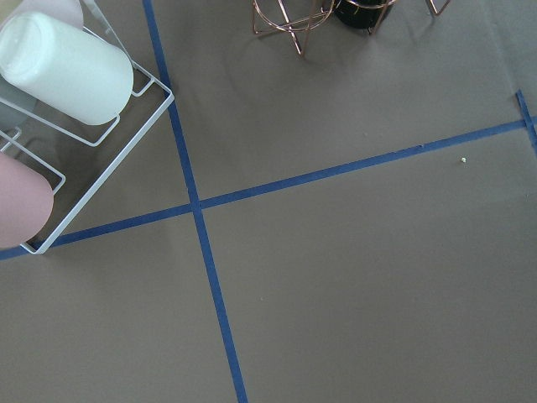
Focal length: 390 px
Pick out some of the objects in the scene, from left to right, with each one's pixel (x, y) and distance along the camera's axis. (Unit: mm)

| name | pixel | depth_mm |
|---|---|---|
| white wire rack | [12, 139] | 362 |
| pink cup | [26, 196] | 334 |
| white cup | [79, 74] | 309 |
| black cup | [352, 15] | 447 |

